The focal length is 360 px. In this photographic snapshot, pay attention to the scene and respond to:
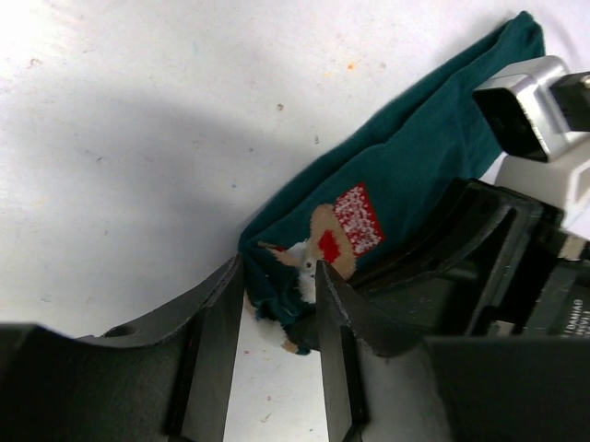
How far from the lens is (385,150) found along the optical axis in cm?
18.6

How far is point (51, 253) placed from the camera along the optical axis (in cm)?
12.7

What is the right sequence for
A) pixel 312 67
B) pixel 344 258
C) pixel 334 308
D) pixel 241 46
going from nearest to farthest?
pixel 334 308 < pixel 241 46 < pixel 312 67 < pixel 344 258

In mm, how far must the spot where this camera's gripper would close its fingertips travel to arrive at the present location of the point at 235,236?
29

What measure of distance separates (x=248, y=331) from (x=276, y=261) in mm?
45

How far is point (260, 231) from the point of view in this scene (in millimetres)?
168

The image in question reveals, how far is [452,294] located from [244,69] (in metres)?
0.138

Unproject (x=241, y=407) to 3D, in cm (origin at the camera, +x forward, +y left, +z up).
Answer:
(20.3, 2.9, -10.5)

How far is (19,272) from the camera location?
12.3 centimetres

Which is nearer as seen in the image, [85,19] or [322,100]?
[85,19]

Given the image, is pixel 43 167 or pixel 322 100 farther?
pixel 322 100

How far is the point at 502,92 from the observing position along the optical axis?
161mm

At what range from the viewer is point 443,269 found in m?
0.160

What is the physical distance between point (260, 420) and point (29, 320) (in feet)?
0.464

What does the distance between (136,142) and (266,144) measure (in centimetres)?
5.4

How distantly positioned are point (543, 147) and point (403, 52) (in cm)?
8.3

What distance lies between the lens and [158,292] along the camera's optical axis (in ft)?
0.505

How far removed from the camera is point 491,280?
0.154 metres

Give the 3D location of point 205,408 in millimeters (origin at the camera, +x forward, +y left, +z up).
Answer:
(88, 22, -46)

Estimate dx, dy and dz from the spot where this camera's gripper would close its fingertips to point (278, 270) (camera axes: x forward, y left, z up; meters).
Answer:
(0.022, 0.001, -0.005)

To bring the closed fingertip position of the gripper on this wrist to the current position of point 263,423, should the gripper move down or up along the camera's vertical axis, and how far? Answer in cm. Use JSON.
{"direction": "down", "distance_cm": 10.4}

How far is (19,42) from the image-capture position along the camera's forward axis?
0.346ft

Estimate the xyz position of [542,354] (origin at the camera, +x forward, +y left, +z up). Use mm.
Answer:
(32, -23, -12)

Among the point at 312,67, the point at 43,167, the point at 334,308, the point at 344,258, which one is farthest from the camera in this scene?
the point at 344,258

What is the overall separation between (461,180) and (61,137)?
17.7cm

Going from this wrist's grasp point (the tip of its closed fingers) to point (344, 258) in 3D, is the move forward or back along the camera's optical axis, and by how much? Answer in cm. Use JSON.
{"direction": "forward", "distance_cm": 4.4}

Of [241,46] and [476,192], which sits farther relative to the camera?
[476,192]
